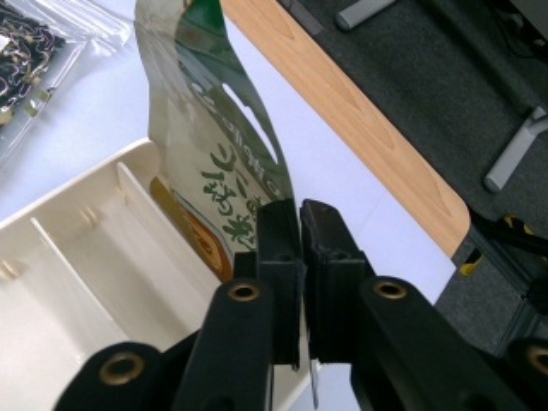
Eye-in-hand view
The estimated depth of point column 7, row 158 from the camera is 21.5 centimeters.
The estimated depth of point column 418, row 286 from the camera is 30.6 centimeters.
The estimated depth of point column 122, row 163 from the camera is 20.1 centimeters.
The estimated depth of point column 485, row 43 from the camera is 157.4 centimeters.
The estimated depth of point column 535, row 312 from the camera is 124.7 centimeters.
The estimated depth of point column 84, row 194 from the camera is 20.1 centimeters.
